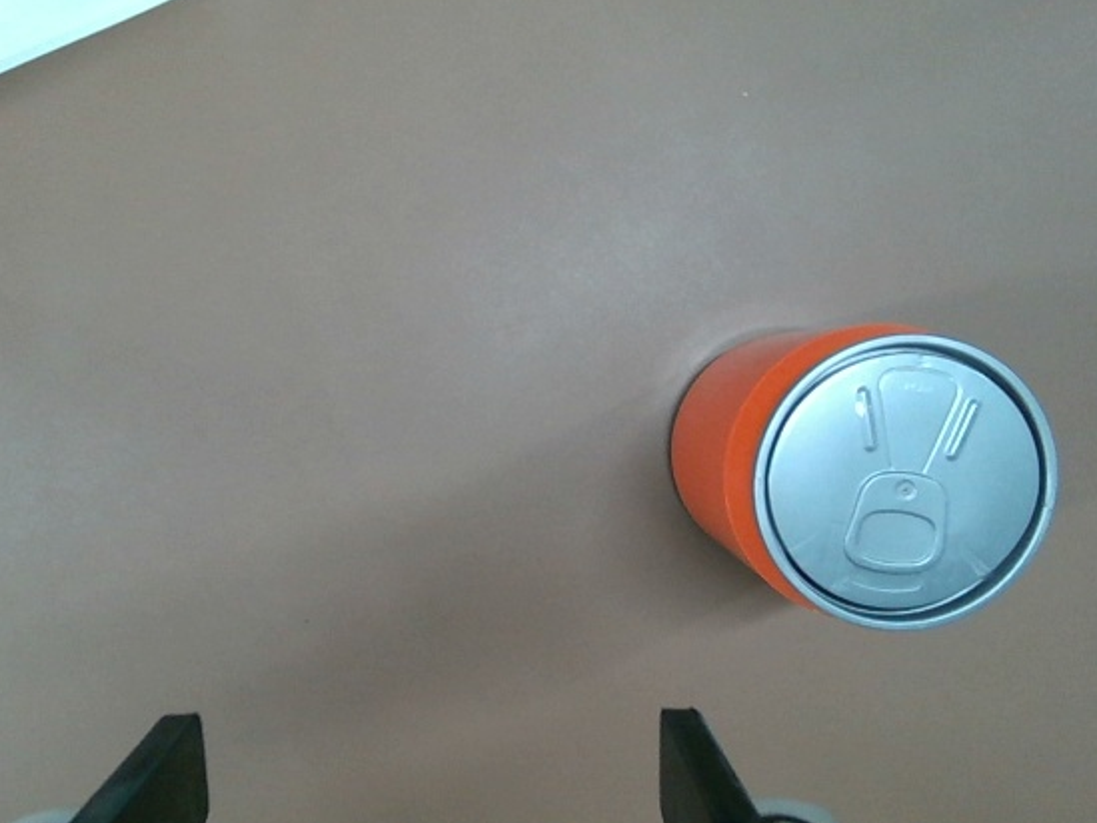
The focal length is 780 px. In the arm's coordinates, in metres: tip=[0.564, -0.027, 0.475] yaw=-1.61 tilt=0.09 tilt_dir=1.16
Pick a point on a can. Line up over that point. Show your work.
Can: pixel (872, 462)
Going straight down, the gripper lands at: (514, 464)
Error right in the picture: about 0.211 m
Error up in the picture: about 0.020 m
Picture right, in the arm's axes = (cos(yaw), sin(yaw)) = (cos(-1.61), sin(-1.61)) = (-0.039, -0.999)
Picture up, in the arm's axes = (-sin(yaw), cos(yaw)) = (0.999, -0.039)
Move = error right * picture right + error up * picture up = 0.211 * (-0.039, -0.999) + 0.020 * (0.999, -0.039) = (0.012, -0.212) m
Goal = tip + move = (0.564, -0.027) + (0.012, -0.212) = (0.576, -0.239) m
Distance to move = sqrt(0.012^2 + (-0.212)^2) = 0.212 m
Lined up before moving (within 0.02 m)? 0.212 >= 0.02, so no
